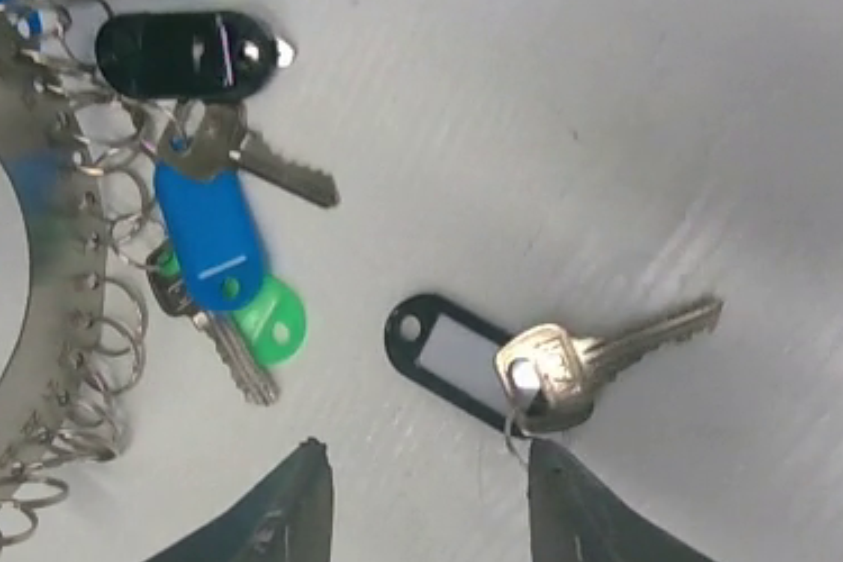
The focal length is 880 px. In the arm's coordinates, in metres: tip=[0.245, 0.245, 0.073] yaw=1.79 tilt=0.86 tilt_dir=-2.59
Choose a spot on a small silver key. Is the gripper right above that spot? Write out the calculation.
Small silver key: at (556, 369)
Going straight down, the gripper lands at: (525, 412)
Gap right in the image ≈ 0.007 m
Gap up in the image ≈ 0.011 m
Image right, in the arm's axes = (cos(yaw), sin(yaw)) = (cos(1.79), sin(1.79)) = (-0.217, 0.976)
Image up, in the arm's axes = (-sin(yaw), cos(yaw)) = (-0.976, -0.217)
Move = gap right × image right + gap up × image up = 0.007 × (-0.217, 0.976) + 0.011 × (-0.976, -0.217) = (-0.012, 0.004) m
Goal = tip + move = (0.245, 0.245) + (-0.012, 0.004) = (0.233, 0.249) m
Length of the move = √((-0.012)² + 0.004²) = 0.013 m
Lined up (within 0.02 m)? 0.013 < 0.02, so yes
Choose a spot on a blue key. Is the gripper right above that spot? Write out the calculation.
Blue key: at (212, 228)
Going straight down, the gripper lands at: (525, 412)
Gap right in the image ≈ -0.082 m
Gap up in the image ≈ 0.045 m
Image right, in the arm's axes = (cos(yaw), sin(yaw)) = (cos(1.79), sin(1.79)) = (-0.217, 0.976)
Image up, in the arm's axes = (-sin(yaw), cos(yaw)) = (-0.976, -0.217)
Move = gap right × image right + gap up × image up = -0.082 × (-0.217, 0.976) + 0.045 × (-0.976, -0.217) = (-0.026, -0.090) m
Goal = tip + move = (0.245, 0.245) + (-0.026, -0.090) = (0.219, 0.155) m
Length of the move = √((-0.026)² + (-0.090)²) = 0.094 m
Lined up (within 0.02 m)? 0.094 ≥ 0.02, so no
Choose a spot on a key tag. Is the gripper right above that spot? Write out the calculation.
Key tag: at (270, 322)
Going straight down, the gripper lands at: (525, 412)
Gap right in the image ≈ -0.068 m
Gap up in the image ≈ 0.020 m
Image right, in the arm's axes = (cos(yaw), sin(yaw)) = (cos(1.79), sin(1.79)) = (-0.217, 0.976)
Image up, in the arm's axes = (-sin(yaw), cos(yaw)) = (-0.976, -0.217)
Move = gap right × image right + gap up × image up = -0.068 × (-0.217, 0.976) + 0.020 × (-0.976, -0.217) = (-0.005, -0.071) m
Goal = tip + move = (0.245, 0.245) + (-0.005, -0.071) = (0.240, 0.174) m
Length of the move = √((-0.005)² + (-0.071)²) = 0.071 m
Lined up (within 0.02 m)? 0.071 ≥ 0.02, so no
